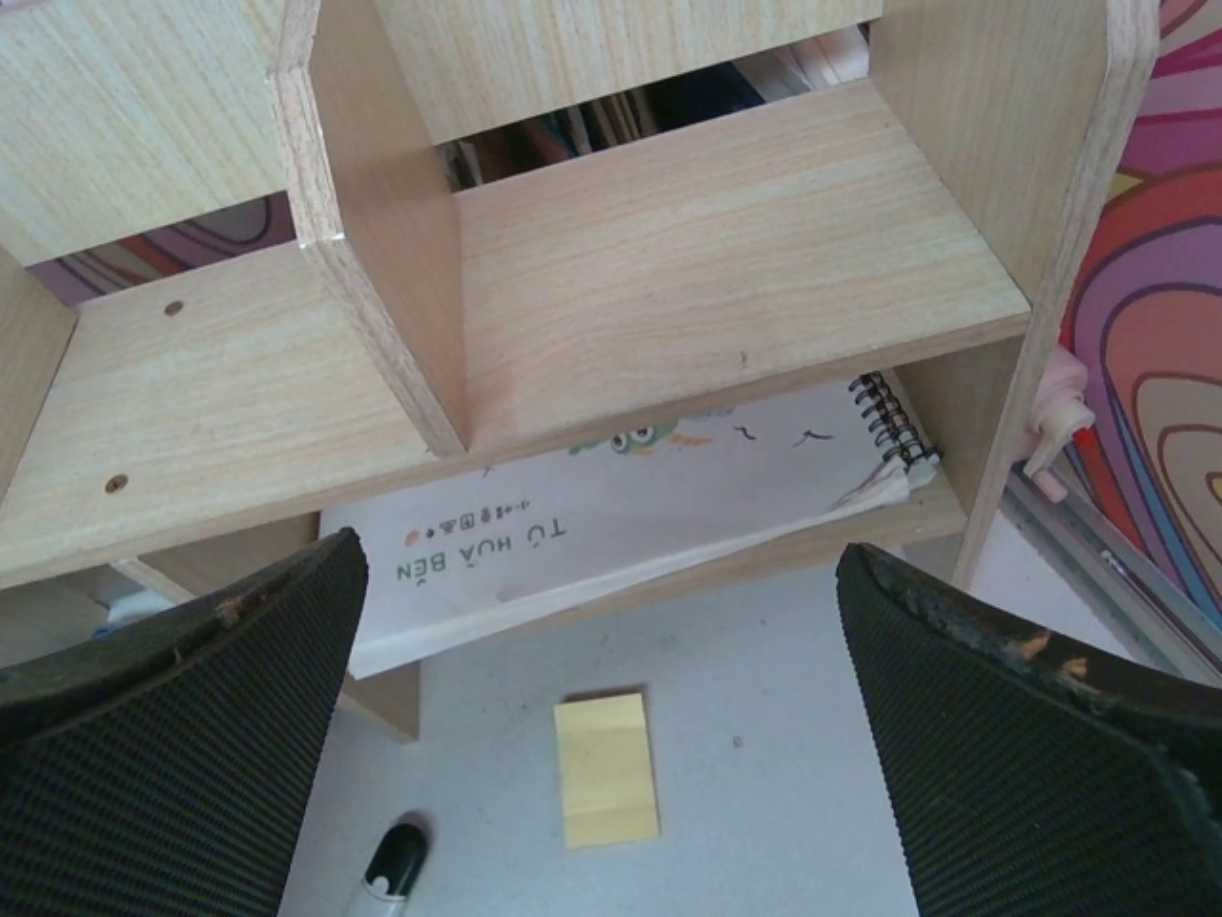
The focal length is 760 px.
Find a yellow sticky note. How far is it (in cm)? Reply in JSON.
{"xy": [608, 801], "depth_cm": 41.2}
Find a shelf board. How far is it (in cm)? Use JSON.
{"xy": [757, 253], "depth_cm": 26.9}
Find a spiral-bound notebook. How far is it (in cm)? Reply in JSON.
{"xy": [482, 553], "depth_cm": 35.6}
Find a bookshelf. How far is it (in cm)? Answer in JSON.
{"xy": [898, 218], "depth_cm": 26.3}
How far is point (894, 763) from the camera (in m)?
0.121
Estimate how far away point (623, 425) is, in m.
0.246
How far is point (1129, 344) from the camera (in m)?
0.387
